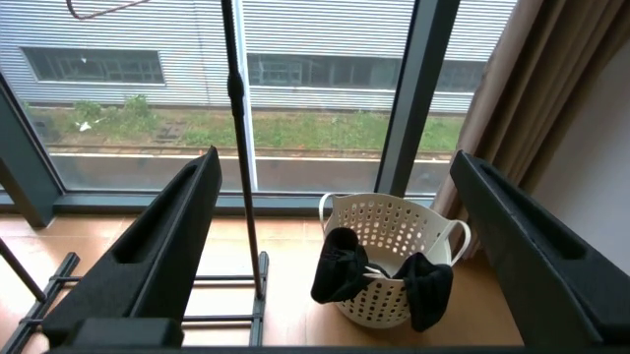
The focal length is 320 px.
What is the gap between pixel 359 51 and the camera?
3.383 ft
